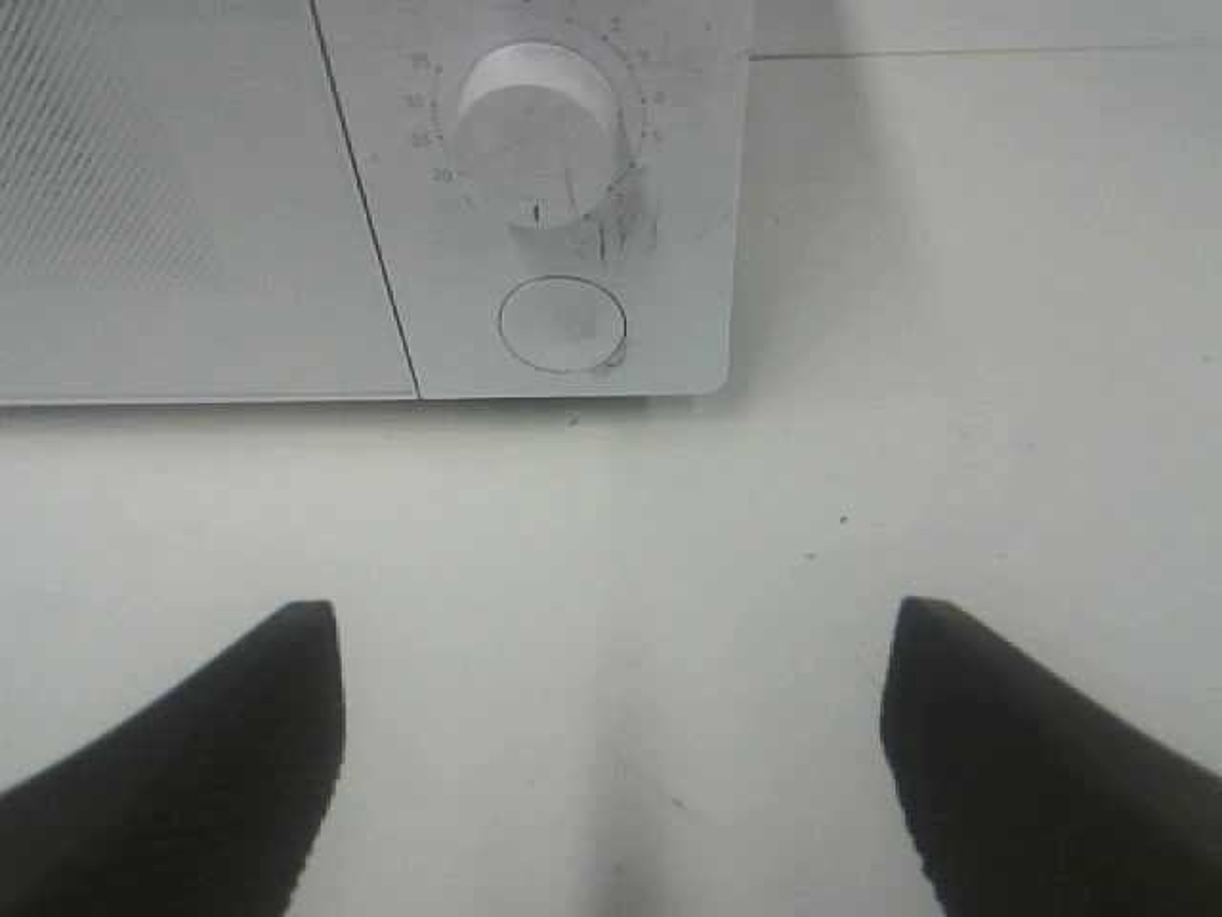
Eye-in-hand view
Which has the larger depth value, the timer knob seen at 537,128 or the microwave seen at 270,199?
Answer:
the microwave
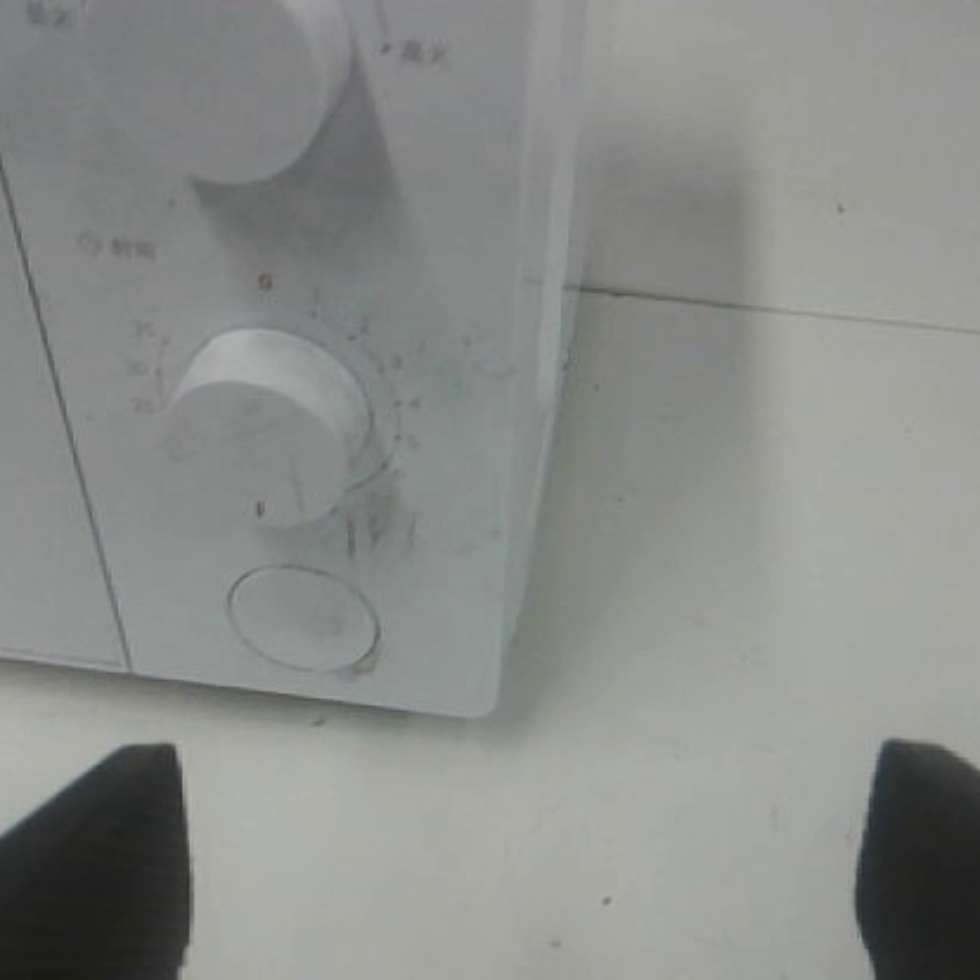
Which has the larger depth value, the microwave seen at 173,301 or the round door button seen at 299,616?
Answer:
the round door button
